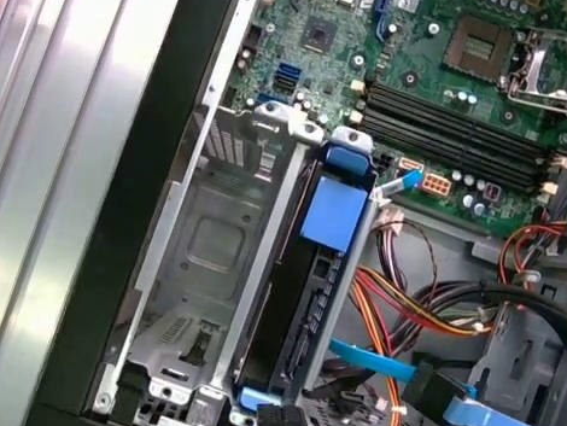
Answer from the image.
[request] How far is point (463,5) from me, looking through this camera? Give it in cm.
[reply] 36.0 centimeters.
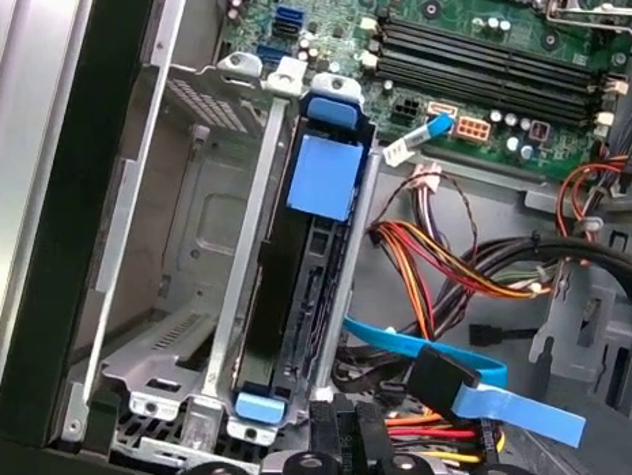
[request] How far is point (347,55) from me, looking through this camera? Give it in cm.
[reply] 32.4 centimeters.
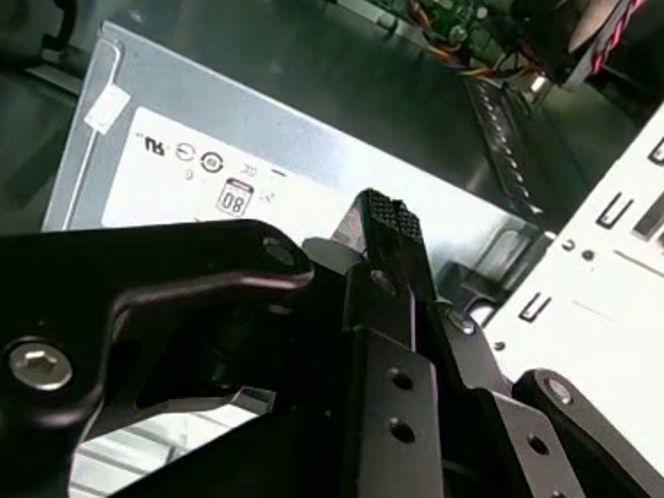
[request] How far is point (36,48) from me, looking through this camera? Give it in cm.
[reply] 34.4 centimeters.
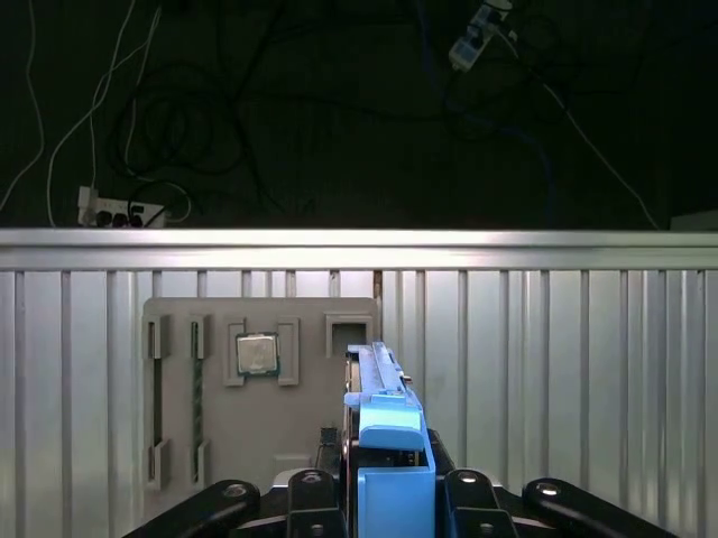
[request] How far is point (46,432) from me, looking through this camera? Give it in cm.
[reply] 39.1 centimeters.
